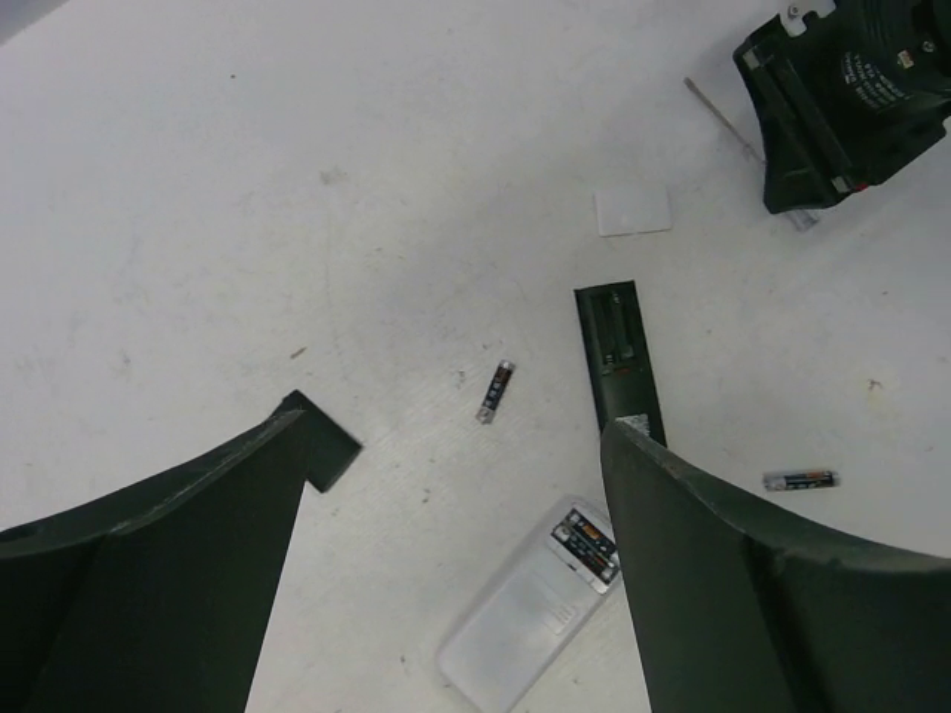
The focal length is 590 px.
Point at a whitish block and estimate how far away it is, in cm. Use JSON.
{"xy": [520, 632], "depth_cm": 35.9}
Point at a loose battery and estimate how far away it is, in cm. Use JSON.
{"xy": [494, 389], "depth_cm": 37.7}
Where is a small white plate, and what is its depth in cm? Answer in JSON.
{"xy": [632, 213], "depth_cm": 39.4}
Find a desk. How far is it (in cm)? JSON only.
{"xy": [225, 178], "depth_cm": 42.4}
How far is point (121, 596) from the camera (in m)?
0.07
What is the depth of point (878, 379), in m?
0.37
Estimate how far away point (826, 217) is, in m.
0.39
